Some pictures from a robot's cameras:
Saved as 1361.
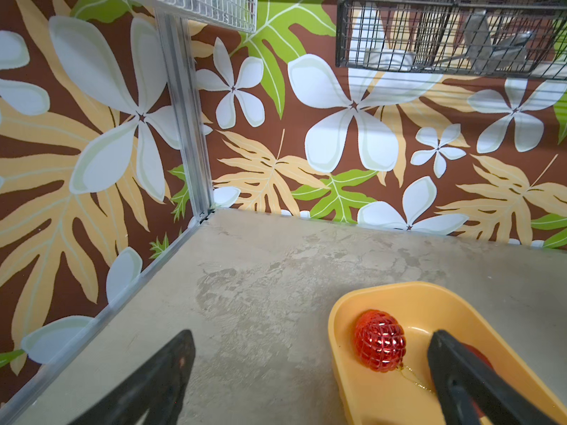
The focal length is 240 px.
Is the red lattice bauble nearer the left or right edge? right
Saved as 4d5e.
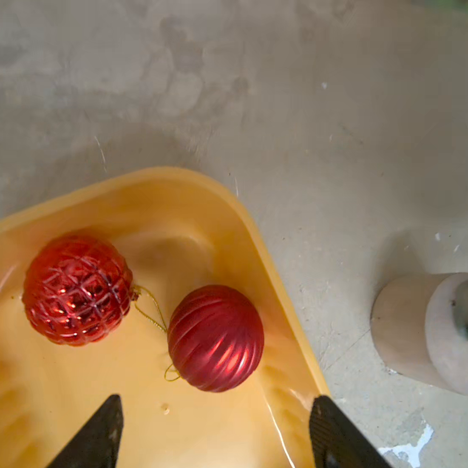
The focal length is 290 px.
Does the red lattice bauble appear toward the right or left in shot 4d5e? left
